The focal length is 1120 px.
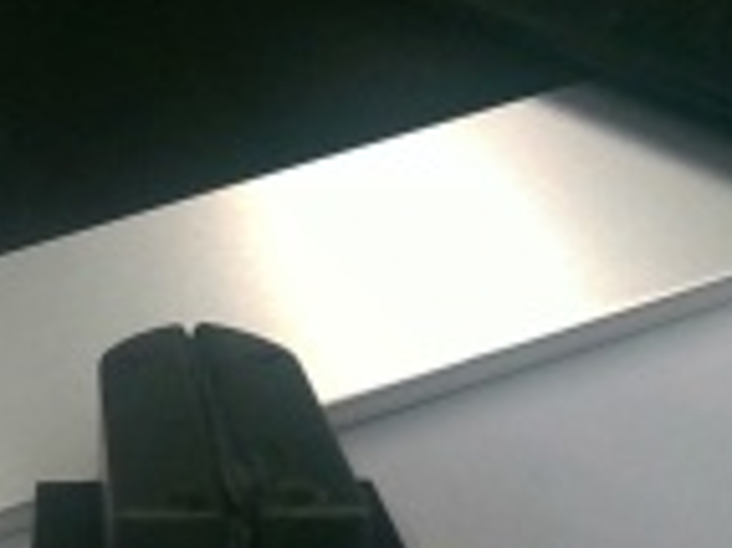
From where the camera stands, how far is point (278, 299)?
0.419 ft

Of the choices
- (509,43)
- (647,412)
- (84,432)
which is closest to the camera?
(84,432)

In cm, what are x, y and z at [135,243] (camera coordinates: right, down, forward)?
(-2.7, -0.4, 12.9)

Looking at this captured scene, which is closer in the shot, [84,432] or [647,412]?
[84,432]

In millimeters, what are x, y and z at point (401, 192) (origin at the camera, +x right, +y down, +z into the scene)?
(4, -10, 138)

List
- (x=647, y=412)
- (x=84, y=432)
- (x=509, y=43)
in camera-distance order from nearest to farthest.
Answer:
(x=84, y=432)
(x=647, y=412)
(x=509, y=43)

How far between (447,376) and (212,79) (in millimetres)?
49

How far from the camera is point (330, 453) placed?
81 mm

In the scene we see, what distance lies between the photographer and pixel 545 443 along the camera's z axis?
0.124 metres

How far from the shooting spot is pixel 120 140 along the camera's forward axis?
0.137 metres

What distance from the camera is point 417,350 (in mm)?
126

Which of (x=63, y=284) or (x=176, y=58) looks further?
(x=176, y=58)

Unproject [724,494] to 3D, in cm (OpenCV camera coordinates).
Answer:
(3.5, 2.3, 12.4)

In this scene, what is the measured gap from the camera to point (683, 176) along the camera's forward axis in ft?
0.475

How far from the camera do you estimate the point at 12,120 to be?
136mm

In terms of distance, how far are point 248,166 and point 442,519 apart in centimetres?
4.9

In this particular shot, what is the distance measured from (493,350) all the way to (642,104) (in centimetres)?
4.1

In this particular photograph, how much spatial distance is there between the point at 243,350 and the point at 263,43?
0.064m

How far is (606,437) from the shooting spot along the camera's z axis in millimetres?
126

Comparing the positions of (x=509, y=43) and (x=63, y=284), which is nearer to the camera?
(x=63, y=284)

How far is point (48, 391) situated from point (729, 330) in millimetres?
75

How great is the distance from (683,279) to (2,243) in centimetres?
7.7

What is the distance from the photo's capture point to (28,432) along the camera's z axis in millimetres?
112
